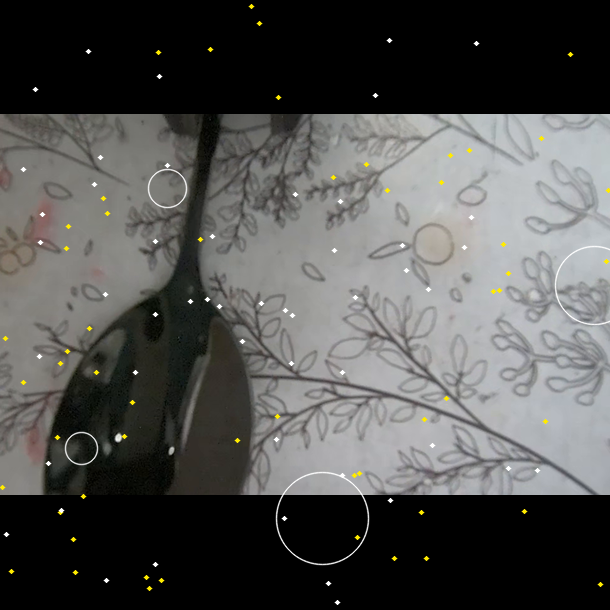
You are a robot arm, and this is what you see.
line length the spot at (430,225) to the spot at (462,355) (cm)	2.8
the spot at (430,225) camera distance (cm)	10.3
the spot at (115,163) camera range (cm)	9.4
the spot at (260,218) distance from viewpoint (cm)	9.8
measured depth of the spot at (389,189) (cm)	10.3
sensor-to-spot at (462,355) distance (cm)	10.0
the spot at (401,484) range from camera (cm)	9.3
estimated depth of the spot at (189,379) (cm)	8.0
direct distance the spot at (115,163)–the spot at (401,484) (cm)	9.3
